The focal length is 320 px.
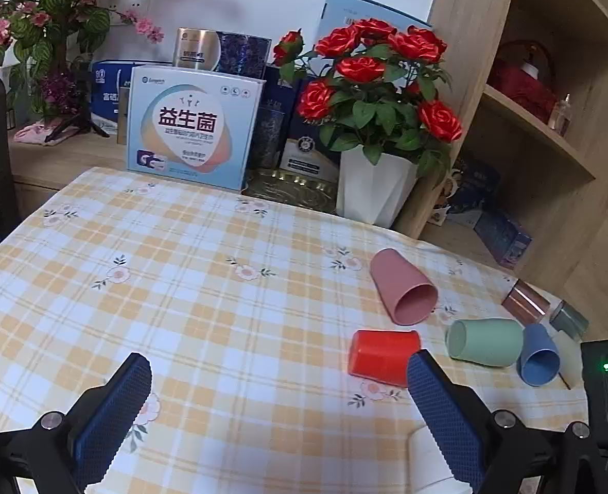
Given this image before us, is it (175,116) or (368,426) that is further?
(175,116)

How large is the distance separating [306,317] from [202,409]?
0.171 m

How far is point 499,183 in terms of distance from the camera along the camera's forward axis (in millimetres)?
883

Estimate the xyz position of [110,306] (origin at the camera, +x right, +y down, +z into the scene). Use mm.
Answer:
(-211, 64, 297)

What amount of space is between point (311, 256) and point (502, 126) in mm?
774

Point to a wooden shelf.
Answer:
(588, 83)

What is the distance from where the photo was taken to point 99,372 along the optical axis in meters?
0.232

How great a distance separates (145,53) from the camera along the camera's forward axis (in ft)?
2.328

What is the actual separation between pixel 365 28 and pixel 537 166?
2.185 feet

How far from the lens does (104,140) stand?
2.364 ft

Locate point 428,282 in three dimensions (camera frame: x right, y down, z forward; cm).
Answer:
(16.1, 4.4, 38.5)

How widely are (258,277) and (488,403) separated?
1.178 feet

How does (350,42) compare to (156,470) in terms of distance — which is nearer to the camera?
(156,470)

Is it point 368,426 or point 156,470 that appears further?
point 368,426

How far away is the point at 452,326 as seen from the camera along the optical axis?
15.71 inches

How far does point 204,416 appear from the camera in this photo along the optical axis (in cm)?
23.8

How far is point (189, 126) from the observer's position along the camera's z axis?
22.48 inches

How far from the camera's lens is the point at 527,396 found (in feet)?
1.169
